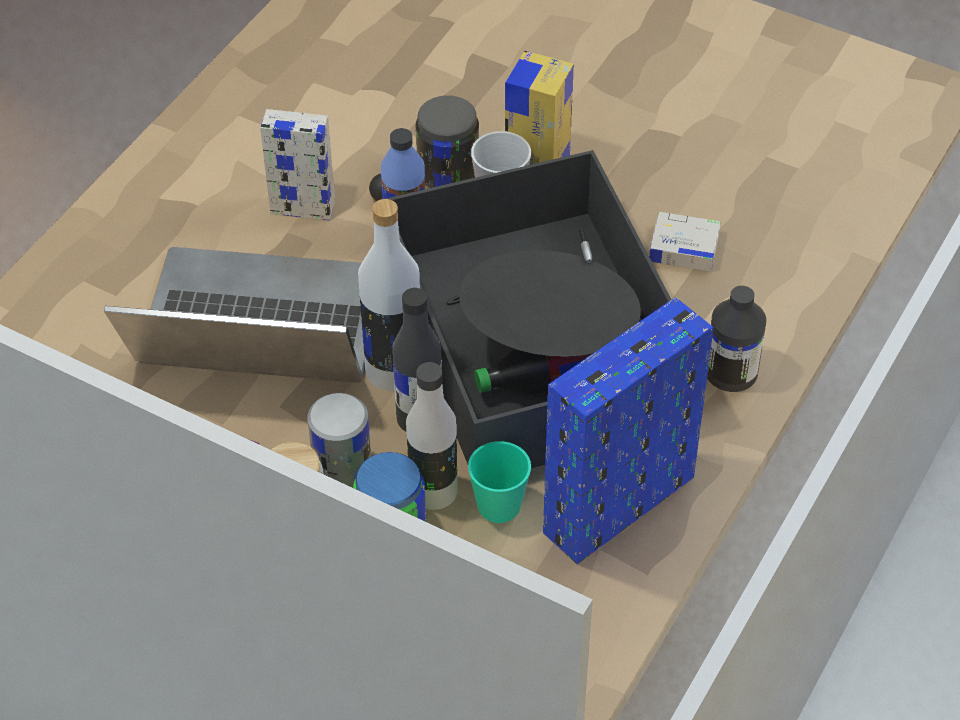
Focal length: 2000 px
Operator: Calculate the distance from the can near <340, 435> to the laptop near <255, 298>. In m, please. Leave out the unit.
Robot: 0.35
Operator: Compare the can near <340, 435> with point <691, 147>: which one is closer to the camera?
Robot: can near <340, 435>
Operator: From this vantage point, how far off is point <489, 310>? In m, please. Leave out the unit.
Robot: 2.53
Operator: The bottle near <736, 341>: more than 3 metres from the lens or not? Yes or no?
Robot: no
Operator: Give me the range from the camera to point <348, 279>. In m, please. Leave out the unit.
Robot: 2.71
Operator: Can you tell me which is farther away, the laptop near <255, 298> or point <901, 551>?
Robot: point <901, 551>
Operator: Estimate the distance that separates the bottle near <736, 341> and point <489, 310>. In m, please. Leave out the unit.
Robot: 0.31
